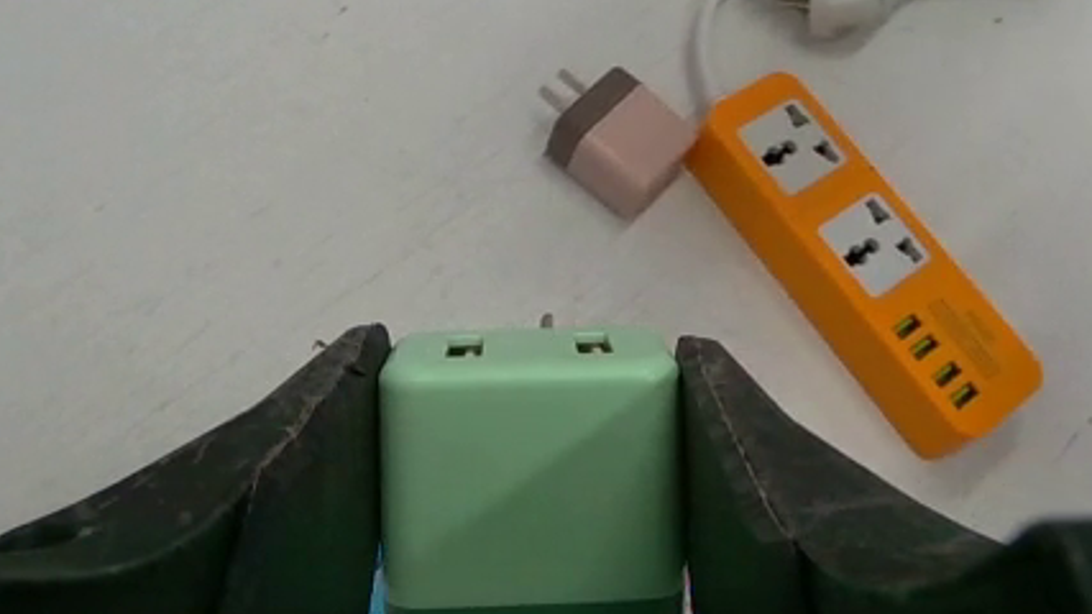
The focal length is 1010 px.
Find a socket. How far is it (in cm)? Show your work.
Location: (783, 136)
Edge pixels: (766, 114), (819, 179)
Apparent size = √((819 - 766)² + (179 - 114)²) = 84 px
Real size ≈ 3.3 cm
Distance from the camera = focal length × real size / apparent size = 1010 × 3.3 / 84 = 39.7 cm
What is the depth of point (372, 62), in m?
0.41
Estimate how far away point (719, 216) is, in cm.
41.0
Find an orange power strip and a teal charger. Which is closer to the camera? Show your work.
Orange power strip: pixel (904, 315), depth ≈ 37.0 cm
Teal charger: pixel (533, 525), depth ≈ 13.0 cm
Compare the depths: 13.0 < 37.0
Closer to the camera: teal charger
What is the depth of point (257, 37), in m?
0.40
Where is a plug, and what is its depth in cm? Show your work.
Location: (620, 136)
Edge pixels: (568, 98), (669, 183)
Apparent size = √((669 - 568)² + (183 - 98)²) = 132 px
Real size ≈ 5.1 cm
Distance from the camera = focal length × real size / apparent size = 1010 × 5.1 / 132 = 39.0 cm
